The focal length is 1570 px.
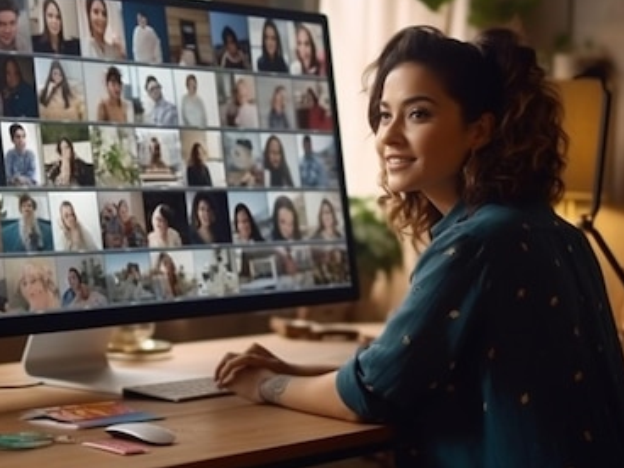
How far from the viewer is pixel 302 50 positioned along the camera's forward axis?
2962 millimetres

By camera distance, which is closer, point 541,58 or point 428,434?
point 428,434

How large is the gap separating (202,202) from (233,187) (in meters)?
0.08

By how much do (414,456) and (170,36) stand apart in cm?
87

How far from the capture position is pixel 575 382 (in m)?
2.16

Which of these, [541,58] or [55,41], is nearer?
[55,41]

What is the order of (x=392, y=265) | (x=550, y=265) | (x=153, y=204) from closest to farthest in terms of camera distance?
(x=550, y=265), (x=153, y=204), (x=392, y=265)

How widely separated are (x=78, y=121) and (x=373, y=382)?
66 cm

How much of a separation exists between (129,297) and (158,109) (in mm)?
327

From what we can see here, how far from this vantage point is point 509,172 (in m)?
2.33

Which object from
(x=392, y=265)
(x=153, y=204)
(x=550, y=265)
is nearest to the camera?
(x=550, y=265)

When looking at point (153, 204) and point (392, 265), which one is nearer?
point (153, 204)

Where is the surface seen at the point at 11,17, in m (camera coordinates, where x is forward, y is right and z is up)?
(2.42, -0.46, 0.33)

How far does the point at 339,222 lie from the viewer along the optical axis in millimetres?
3010

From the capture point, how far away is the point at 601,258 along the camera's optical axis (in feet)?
16.3

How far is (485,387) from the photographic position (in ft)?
7.08

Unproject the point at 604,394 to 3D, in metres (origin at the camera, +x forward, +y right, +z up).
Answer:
(2.22, 0.41, -0.22)

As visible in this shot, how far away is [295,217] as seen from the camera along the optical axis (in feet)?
9.56

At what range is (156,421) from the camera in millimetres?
2275

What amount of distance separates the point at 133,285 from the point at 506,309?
0.69 m

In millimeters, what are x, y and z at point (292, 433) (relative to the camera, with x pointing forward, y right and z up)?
(2189, -27, -278)

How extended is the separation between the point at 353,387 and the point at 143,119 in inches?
25.4

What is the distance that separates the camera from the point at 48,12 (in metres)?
2.47
